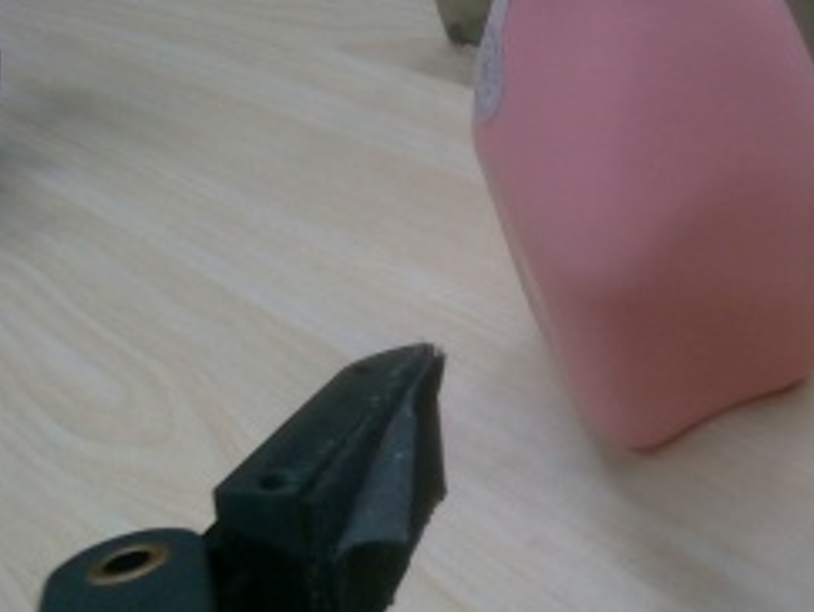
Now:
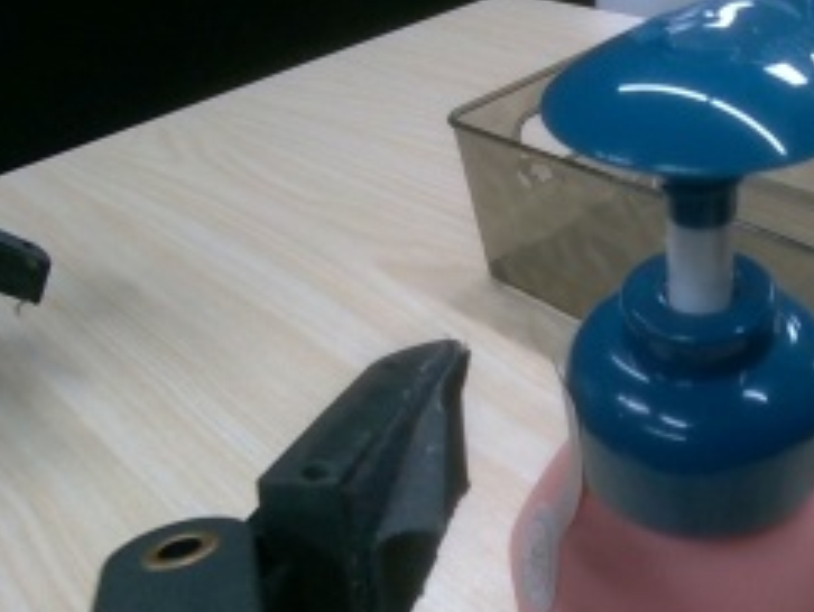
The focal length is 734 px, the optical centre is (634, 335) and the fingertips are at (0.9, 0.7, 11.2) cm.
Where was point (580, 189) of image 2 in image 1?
out of view
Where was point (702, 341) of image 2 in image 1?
out of view
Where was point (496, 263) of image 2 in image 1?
[454, 29]
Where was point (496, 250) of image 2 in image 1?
[456, 18]
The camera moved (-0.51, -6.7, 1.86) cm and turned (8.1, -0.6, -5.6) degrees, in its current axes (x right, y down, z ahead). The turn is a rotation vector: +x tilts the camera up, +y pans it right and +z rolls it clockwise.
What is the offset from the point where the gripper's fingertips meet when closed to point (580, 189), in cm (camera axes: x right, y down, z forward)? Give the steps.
In image 1: out of view, so can't triangulate
Depth: about 25.4 cm
Right of the camera = (x - centre x) * depth / focal length = (580 - 634) * 25.4 / 734 = -1.9 cm
Down from the camera = (y - centre y) * depth / focal length = (189 - 335) * 25.4 / 734 = -5.1 cm
From the fingertips = (right, down, depth) - fingertips = (-1.9, -5.1, 25.4) - (0.9, 0.7, 11.2) = (-2.8, -5.8, 14.2) cm
Is that point where the fingertips would close? no
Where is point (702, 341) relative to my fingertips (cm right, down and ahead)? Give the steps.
In image 1: out of view, so can't triangulate
Depth: about 8.6 cm
Right of the camera = (x - centre x) * depth / focal length = (702 - 634) * 8.6 / 734 = 0.8 cm
Down from the camera = (y - centre y) * depth / focal length = (341 - 335) * 8.6 / 734 = 0.1 cm
From the fingertips = (right, down, depth) - fingertips = (0.8, 0.1, 8.6) - (0.9, 0.7, 11.2) = (-0.1, -0.6, -2.6) cm
Is that point where the fingertips would close? maybe
